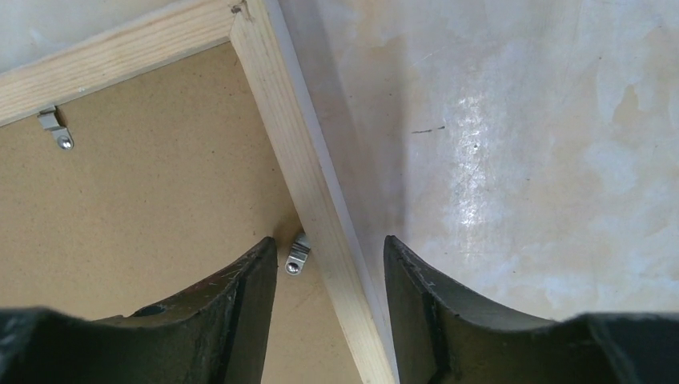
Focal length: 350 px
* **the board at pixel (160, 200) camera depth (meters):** 0.160
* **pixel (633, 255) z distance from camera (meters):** 0.149
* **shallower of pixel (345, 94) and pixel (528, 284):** pixel (345, 94)
